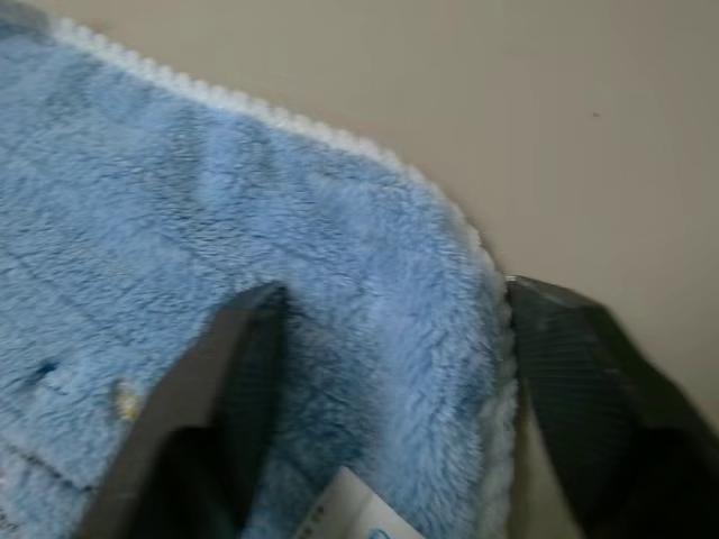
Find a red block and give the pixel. This photo doesn't show any red block.
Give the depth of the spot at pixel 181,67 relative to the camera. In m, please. 0.131 metres
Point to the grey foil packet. The camera can't see the grey foil packet from here.
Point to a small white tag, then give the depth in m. 354,511, 0.081 metres
